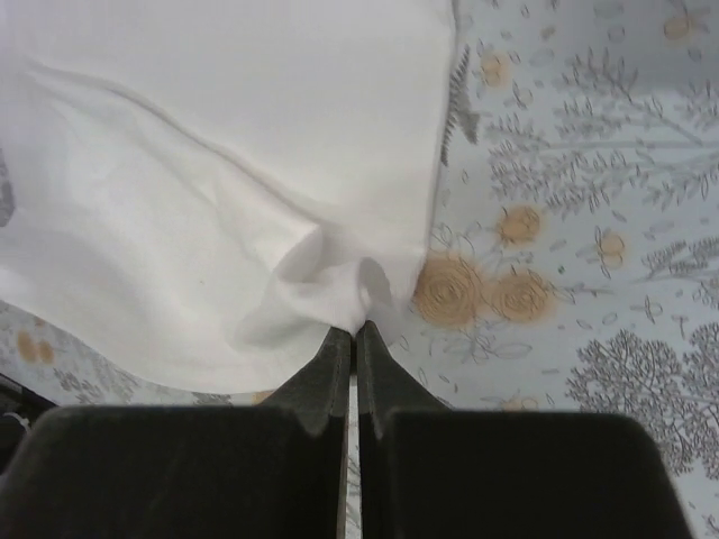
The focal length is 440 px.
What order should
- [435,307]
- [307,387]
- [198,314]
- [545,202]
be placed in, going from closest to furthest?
1. [307,387]
2. [545,202]
3. [435,307]
4. [198,314]

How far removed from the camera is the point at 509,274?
24.0 centimetres

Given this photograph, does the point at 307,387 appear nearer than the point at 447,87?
Yes

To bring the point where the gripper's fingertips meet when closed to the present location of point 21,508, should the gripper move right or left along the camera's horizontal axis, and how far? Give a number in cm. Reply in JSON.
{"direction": "left", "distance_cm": 2.2}

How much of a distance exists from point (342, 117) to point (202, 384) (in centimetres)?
23.1

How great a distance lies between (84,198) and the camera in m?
0.395

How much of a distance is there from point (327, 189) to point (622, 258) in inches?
6.63

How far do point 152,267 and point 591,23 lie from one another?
0.344 m

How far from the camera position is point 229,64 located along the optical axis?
11.66 inches

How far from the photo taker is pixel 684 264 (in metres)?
0.203

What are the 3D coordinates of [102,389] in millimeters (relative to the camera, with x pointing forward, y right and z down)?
(443, -261, 116)

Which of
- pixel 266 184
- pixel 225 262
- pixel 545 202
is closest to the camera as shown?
pixel 545 202

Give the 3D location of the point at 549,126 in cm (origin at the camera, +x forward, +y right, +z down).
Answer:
(21.8, 9.4, -7.4)

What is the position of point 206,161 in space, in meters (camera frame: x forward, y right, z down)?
(0.314, -0.110, -0.081)

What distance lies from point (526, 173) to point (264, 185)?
167 mm

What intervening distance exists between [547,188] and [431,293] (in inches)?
3.38

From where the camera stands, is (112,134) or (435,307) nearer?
(435,307)

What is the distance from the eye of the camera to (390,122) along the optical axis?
0.828ft

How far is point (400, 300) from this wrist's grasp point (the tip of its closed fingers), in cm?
12.1

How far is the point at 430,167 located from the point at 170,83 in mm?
213

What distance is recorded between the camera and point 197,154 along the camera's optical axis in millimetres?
318

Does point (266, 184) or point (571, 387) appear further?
point (266, 184)

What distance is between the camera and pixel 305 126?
0.278m

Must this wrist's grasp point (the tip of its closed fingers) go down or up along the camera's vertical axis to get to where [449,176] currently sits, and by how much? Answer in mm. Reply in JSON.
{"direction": "up", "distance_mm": 73}

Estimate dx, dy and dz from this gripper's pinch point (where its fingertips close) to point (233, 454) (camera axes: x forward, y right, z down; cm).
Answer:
(-11.7, -0.8, -0.6)

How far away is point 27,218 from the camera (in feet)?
1.446

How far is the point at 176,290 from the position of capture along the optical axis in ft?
1.177
